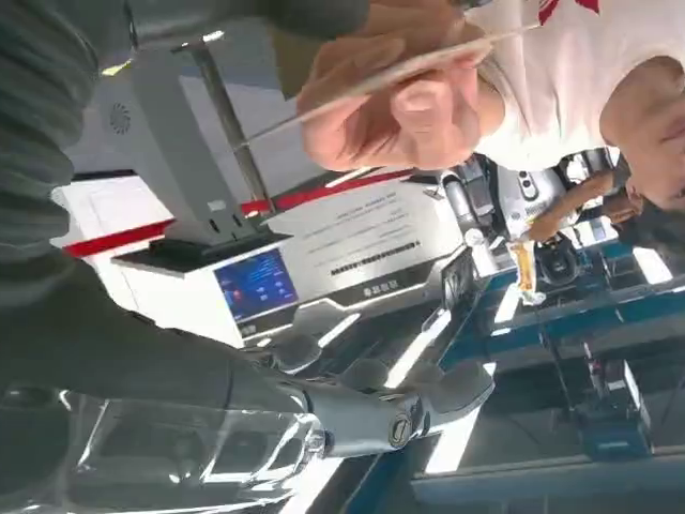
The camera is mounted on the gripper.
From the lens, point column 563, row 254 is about 1.9 metres away.
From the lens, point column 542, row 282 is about 1.9 metres away.
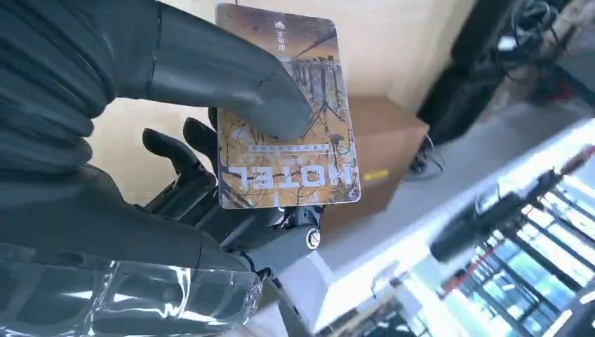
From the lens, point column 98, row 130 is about 0.3 metres away.
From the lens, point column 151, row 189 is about 0.4 metres away.
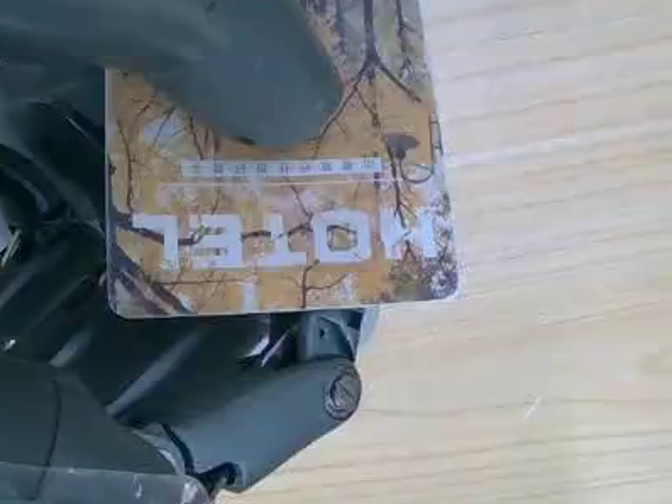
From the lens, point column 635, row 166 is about 0.2 metres away.
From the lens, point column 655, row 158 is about 0.2 metres away.
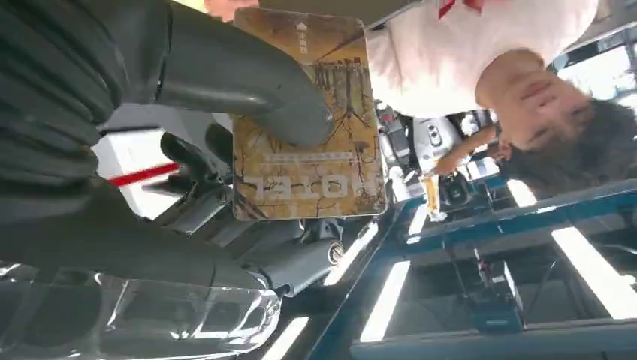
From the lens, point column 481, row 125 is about 1.8 metres away.
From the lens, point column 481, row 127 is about 1.8 metres away.
